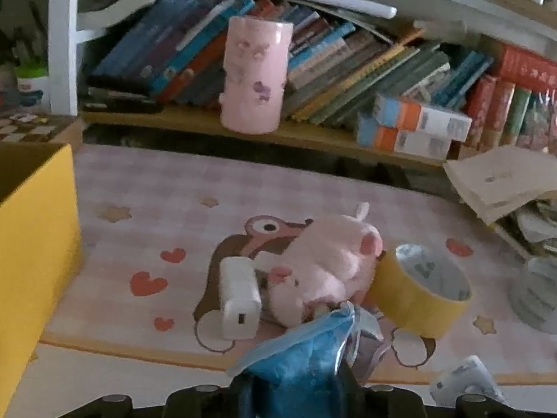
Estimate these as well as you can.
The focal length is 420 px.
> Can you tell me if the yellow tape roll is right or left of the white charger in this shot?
Right.
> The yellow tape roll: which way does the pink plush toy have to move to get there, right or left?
Right.
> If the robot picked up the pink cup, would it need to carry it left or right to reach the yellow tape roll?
Right.
